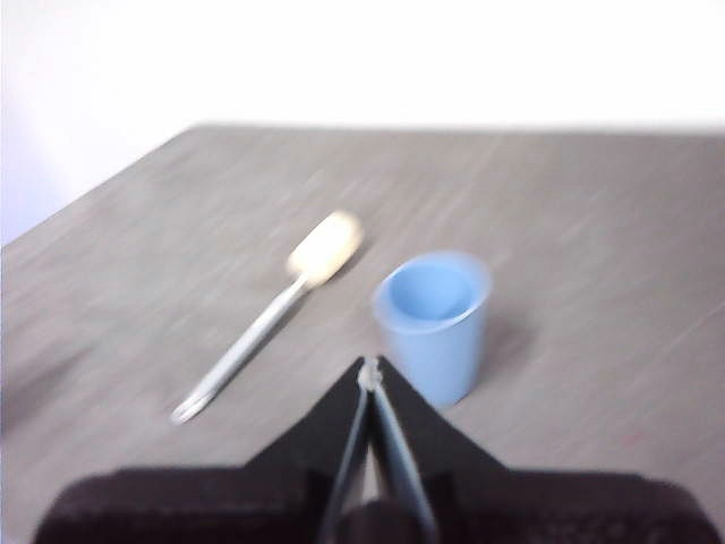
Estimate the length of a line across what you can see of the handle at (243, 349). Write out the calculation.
Physical size ≈ 19.5 cm
Endpoints: (177, 422), (305, 281)
Size in the image = √((305 - 177)² + (422 - 281)²) = 190 px
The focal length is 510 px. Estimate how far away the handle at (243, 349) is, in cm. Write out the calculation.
Distance from the camera = focal length · physical size / size in the image = 510 · 19.5 / 190 = 52.3 cm
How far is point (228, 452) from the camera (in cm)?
43.9
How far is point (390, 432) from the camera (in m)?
0.096
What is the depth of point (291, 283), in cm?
60.4
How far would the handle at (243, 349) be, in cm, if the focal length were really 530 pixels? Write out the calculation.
Distance from the camera = focal length · physical size / size in the image = 530 · 19.5 / 190 = 54.4 cm
